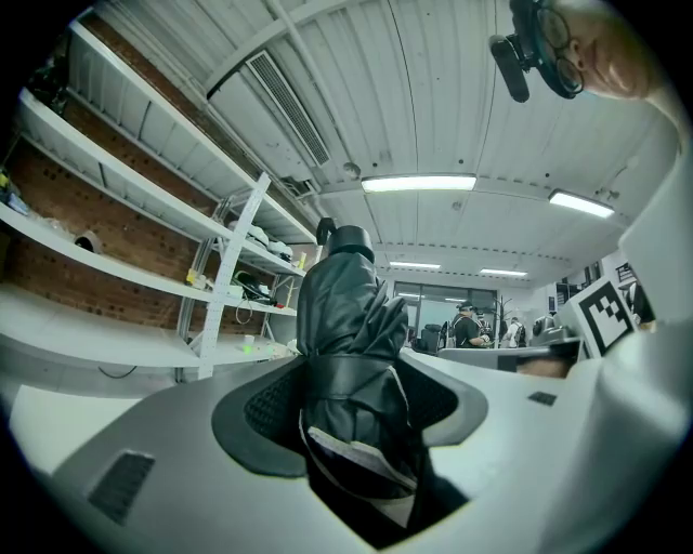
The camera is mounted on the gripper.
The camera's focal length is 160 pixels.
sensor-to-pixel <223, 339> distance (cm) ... 126
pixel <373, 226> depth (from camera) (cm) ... 316
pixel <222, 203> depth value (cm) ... 126
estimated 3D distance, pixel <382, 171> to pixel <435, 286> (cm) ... 416
